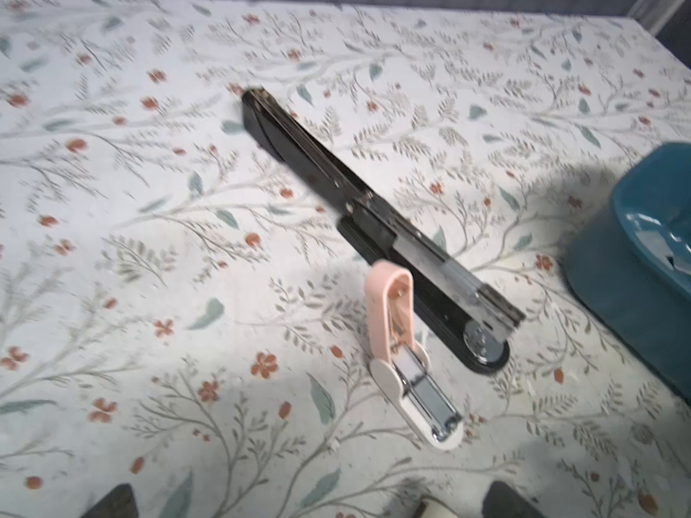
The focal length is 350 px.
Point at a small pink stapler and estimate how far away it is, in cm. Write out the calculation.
Position in the image: (400, 364)
Opposite edges: (371, 268), (434, 447)
Size in the image = √((434 − 371)² + (447 − 268)²) = 190 px
True size ≈ 10.6 cm
Depth = focal length × true size / size in the image = 350 × 10.6 / 190 = 19.5 cm
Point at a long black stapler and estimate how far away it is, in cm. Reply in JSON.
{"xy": [466, 312], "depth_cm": 23.1}
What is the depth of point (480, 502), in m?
0.202
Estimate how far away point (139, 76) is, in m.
0.335
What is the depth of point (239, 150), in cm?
30.7
